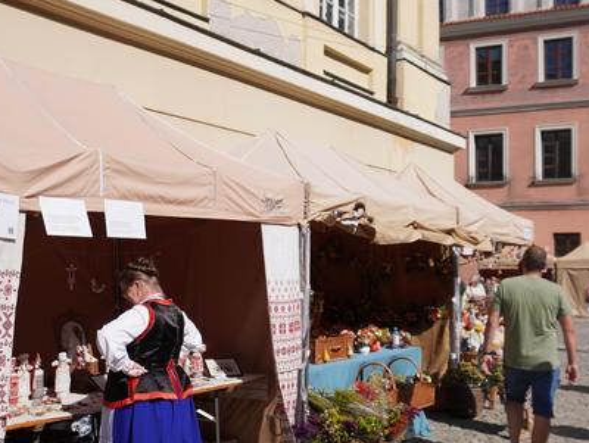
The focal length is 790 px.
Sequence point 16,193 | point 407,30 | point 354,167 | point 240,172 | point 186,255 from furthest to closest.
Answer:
point 407,30 → point 354,167 → point 186,255 → point 240,172 → point 16,193

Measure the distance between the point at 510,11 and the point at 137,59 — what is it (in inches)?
931

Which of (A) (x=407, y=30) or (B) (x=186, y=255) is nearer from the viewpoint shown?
(B) (x=186, y=255)

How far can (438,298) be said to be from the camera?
9204 millimetres

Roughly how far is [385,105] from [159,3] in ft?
14.2

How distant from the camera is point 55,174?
427 centimetres

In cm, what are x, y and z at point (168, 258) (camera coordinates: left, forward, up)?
(107, 667, -31)

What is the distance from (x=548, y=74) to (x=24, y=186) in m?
26.6

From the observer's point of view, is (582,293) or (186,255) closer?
(186,255)

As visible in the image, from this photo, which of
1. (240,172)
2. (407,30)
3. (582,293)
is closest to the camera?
(240,172)

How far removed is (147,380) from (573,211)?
25.2 metres

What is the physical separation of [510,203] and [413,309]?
19954mm

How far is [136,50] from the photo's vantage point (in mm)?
7547

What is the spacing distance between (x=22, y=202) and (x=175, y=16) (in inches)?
173

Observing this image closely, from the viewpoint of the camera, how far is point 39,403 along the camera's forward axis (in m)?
4.82

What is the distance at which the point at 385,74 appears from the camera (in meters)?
12.5

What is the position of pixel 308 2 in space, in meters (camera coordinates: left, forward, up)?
(-0.18, 10.48, 2.87)

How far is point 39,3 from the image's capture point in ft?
21.7

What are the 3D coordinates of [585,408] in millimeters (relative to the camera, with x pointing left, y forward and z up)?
(-3327, 9045, -2142)

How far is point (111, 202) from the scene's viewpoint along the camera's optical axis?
4.53 meters

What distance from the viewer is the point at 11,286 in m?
3.92

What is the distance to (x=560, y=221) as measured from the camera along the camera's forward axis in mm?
27265

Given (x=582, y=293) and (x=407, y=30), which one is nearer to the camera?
(x=407, y=30)
